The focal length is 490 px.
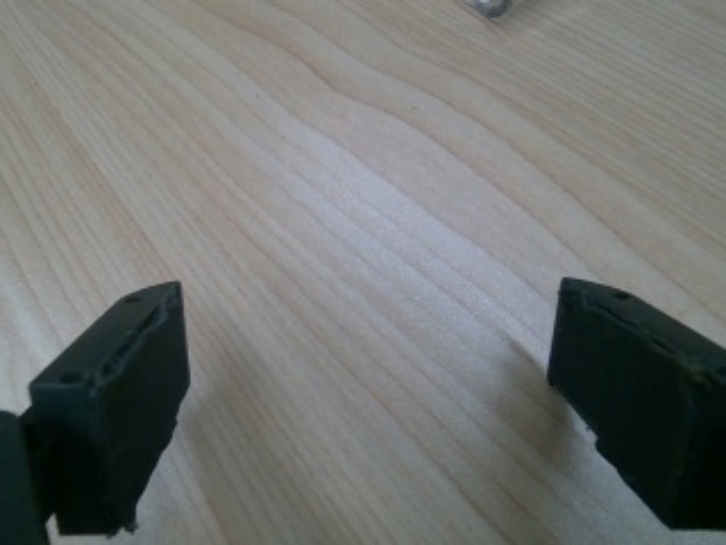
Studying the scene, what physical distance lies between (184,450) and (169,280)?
0.041 metres

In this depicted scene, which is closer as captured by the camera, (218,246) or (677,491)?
(677,491)

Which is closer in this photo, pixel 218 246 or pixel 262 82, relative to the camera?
pixel 218 246

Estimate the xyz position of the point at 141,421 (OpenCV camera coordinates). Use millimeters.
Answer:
(-33, 22, 70)

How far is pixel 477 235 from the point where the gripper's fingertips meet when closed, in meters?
0.035

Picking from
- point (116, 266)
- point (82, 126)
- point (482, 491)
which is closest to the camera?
point (482, 491)

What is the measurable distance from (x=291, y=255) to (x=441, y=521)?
0.220ft

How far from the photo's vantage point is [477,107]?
0.478 feet

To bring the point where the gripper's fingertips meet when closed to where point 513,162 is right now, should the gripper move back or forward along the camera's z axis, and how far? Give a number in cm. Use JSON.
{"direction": "forward", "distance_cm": 2.4}

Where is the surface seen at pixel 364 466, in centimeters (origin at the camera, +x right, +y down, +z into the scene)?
(0.0, 3.9, 10.0)

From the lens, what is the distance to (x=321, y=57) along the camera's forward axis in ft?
0.508

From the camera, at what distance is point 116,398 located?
62 millimetres

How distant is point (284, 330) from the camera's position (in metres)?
0.113

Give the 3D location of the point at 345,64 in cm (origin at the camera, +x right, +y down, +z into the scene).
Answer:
(-0.6, -6.5, 15.4)

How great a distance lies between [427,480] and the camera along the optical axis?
100 millimetres

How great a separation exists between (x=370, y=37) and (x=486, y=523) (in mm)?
141

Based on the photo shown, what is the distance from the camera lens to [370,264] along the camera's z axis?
122 millimetres

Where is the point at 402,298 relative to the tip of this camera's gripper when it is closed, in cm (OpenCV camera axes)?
(0.9, 0.0, 0.5)

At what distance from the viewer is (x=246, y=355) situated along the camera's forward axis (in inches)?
4.34

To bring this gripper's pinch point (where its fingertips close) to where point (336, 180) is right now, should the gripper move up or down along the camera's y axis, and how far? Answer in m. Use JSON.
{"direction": "up", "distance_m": 0.031}

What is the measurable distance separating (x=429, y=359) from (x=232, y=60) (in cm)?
11.2

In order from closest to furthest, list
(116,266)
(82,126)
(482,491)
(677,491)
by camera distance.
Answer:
1. (677,491)
2. (482,491)
3. (116,266)
4. (82,126)

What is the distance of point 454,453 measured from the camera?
10.2cm

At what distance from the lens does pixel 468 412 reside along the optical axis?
4.17 inches

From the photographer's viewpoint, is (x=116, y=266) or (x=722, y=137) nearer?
(x=116, y=266)

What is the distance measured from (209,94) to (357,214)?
0.063 meters

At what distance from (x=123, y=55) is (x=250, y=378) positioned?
0.118 metres
